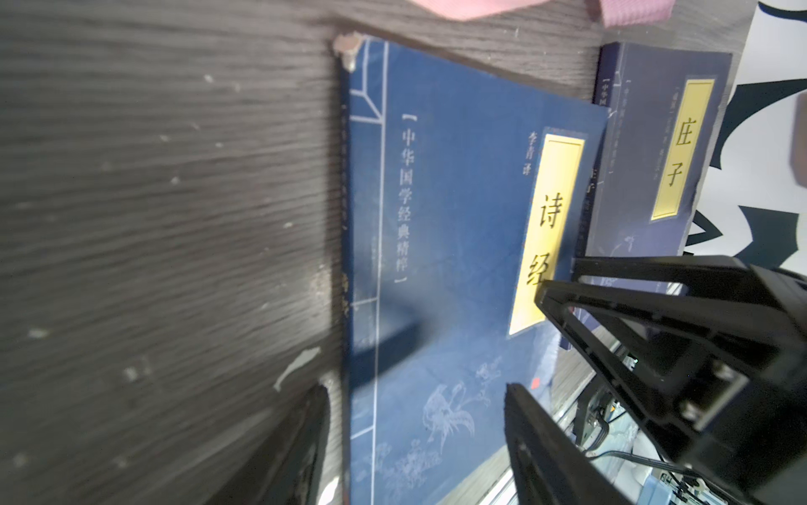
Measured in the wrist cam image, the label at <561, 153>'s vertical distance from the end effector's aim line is 2.5 inches up.
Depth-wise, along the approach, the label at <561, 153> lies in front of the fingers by 3.0 inches.
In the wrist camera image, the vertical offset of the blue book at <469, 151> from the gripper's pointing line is 2.8 inches up.
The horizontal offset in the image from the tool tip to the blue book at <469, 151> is 0.8 inches right.
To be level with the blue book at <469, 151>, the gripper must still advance 1.5 inches.
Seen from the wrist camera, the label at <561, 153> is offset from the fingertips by 2.8 inches right.
